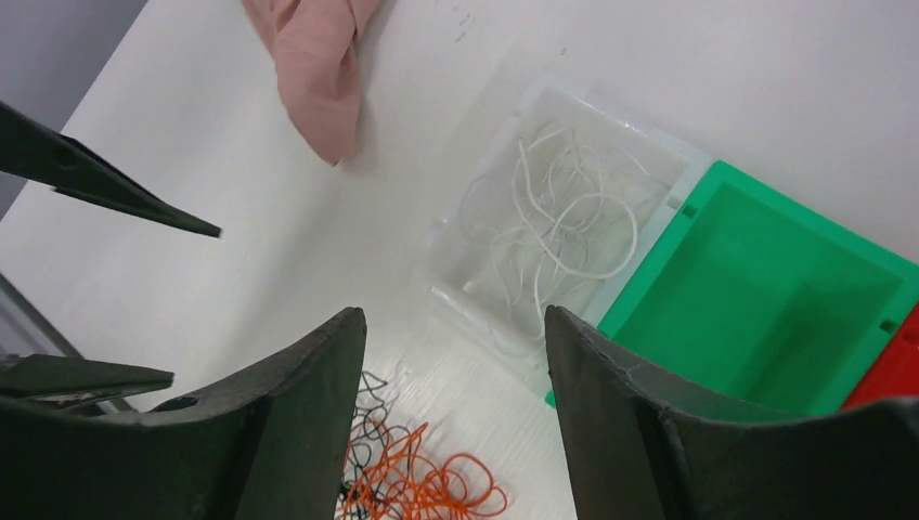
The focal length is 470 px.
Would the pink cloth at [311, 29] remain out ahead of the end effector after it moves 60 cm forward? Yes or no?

No

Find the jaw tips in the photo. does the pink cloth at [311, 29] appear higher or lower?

The pink cloth at [311, 29] is higher in the photo.

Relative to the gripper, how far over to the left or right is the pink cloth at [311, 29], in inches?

Best guess: 4.8 in left.

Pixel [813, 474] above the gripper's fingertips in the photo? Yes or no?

No.

